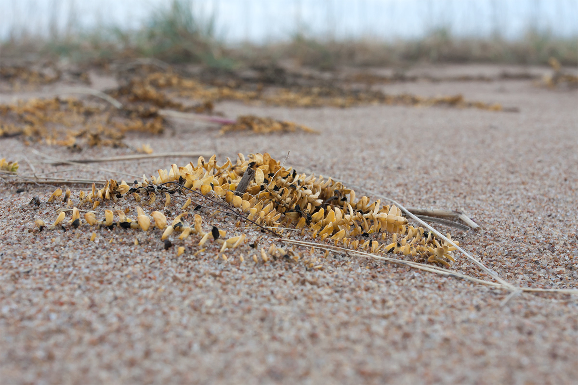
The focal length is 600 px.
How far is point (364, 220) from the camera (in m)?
0.428
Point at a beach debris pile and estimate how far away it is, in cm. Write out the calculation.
Location: (252, 208)
Endpoints: (50, 196), (449, 237)
Span in the image = sqrt((449 - 50)^2 + (237 - 196)^2) = 401 px
Real span: about 28.1 cm
Depth = focal length * real span / span in the image = 600 * 28.1 / 401 = 42.0 cm
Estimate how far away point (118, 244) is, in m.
0.380
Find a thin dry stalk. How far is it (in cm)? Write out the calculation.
Location: (125, 158)
Endpoints: (43, 162), (206, 156)
Span in the image = sqrt((206 - 43)^2 + (162 - 156)^2) = 163 px
Real span: about 15.5 cm
Depth = focal length * real span / span in the image = 600 * 15.5 / 163 = 57.1 cm
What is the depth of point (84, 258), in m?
0.366
